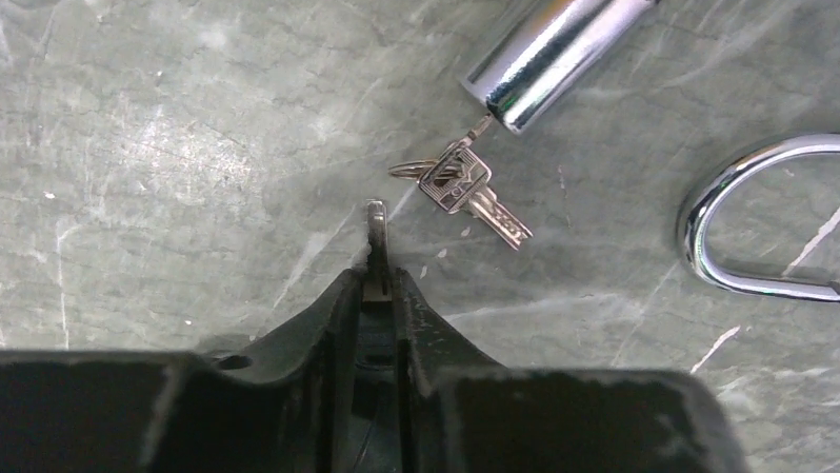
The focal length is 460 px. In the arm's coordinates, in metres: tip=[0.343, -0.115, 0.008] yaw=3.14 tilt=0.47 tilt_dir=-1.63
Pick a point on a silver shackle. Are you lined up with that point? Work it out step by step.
Silver shackle: at (765, 154)
Where the gripper would land: (376, 274)
Error right in the picture ≈ 0.106 m
Error up in the picture ≈ 0.045 m
Picture right, in the arm's axes = (cos(yaw), sin(yaw)) = (cos(3.14), sin(3.14)) = (-1.000, 0.002)
Picture up, in the arm's axes = (-sin(yaw), cos(yaw)) = (-0.002, -1.000)
Move = error right · picture right + error up · picture up = 0.106 · (-1.000, 0.002) + 0.045 · (-0.002, -1.000) = (-0.106, -0.045) m
Target = tip + move = (0.343, -0.115) + (-0.106, -0.045) = (0.237, -0.160) m
Length of the move = √((-0.106)² + (-0.045)²) = 0.115 m
Lined up (within 0.02 m)? 0.115 ≥ 0.02, so no
